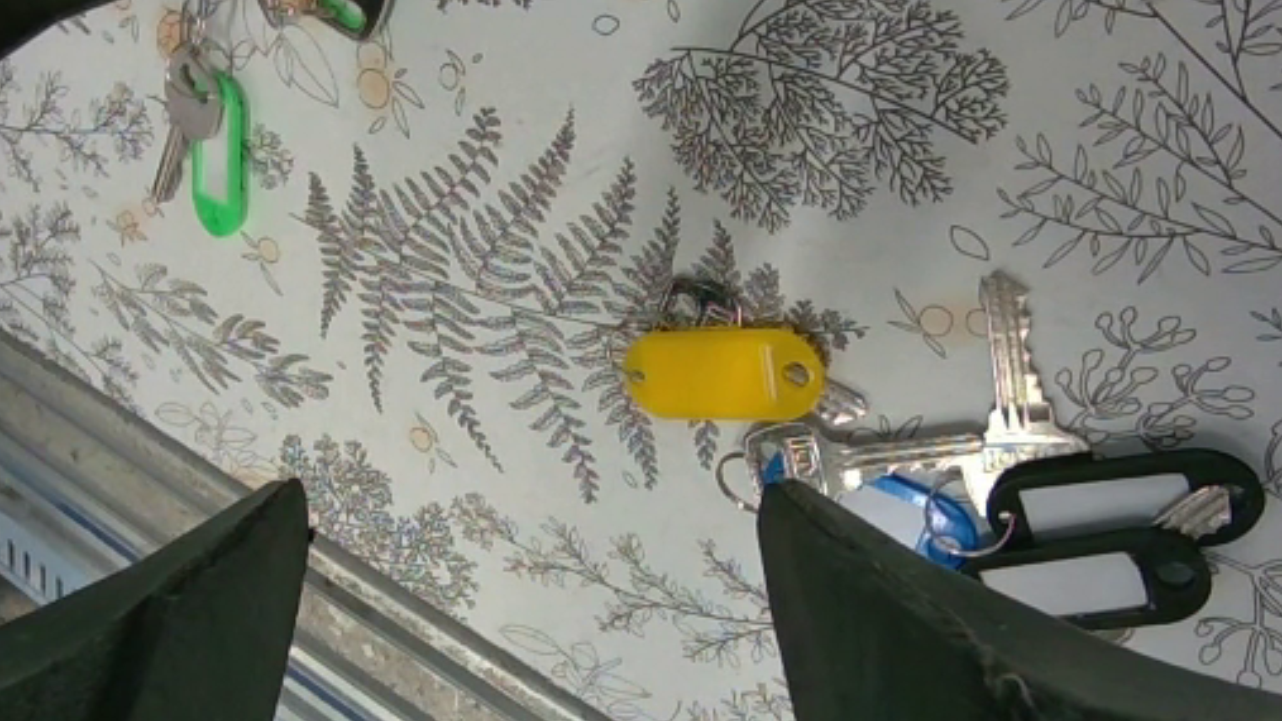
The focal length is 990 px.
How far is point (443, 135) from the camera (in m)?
0.251
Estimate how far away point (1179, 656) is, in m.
0.202
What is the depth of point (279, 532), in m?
0.132
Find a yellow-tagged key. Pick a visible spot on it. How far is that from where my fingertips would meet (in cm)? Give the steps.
Where the fingertips would meet: at (535, 497), depth ≈ 14.9 cm
Yellow-tagged key: at (686, 373), depth ≈ 23.2 cm
Ahead = object depth - fingertip depth = 23.2 - 14.9 = 8.3 cm
Right of the fingertips ≈ 3.5 cm
Down from the fingertips ≈ -1.9 cm
Distance = sqrt(ahead^2 + right^2 + down^2) = sqrt(8.3^2 + 3.5^2 + (-1.9)^2) = 9.2 cm
